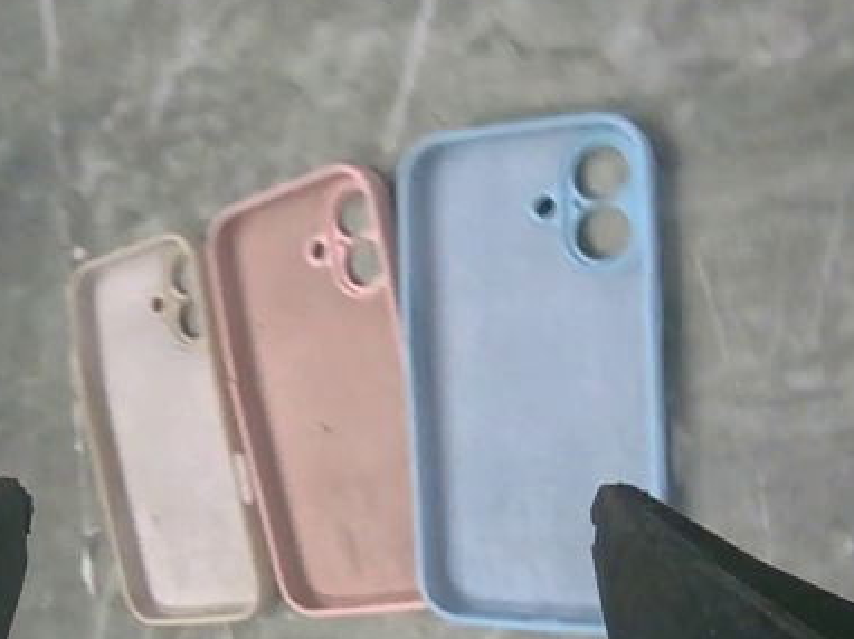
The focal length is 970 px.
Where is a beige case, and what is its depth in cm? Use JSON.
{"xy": [168, 463], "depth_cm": 39.2}
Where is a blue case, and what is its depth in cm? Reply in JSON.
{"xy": [530, 318], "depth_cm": 30.3}
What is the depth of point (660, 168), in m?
0.277
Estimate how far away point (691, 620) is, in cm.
10.4
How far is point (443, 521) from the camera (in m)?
0.322
